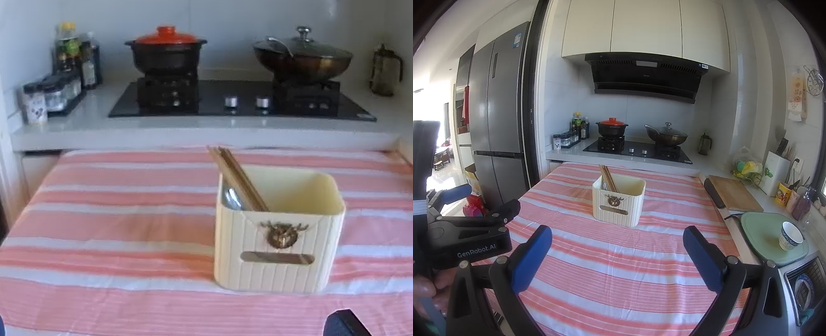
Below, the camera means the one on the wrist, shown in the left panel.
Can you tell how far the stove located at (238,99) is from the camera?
From the lens, the stove located at (238,99) is about 114.0 cm away.
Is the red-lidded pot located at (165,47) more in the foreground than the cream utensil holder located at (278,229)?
No
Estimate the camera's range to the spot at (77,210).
The distance from the camera to the spot at (77,210) is 66.5 cm.
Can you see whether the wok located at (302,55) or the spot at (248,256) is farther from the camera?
Of the wok located at (302,55) and the spot at (248,256), the one farther from the camera is the wok located at (302,55).
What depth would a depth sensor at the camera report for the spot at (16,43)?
In this image, the depth of the spot at (16,43) is roughly 92.5 cm.
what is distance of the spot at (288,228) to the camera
The picture puts the spot at (288,228) at a depth of 44.6 cm.
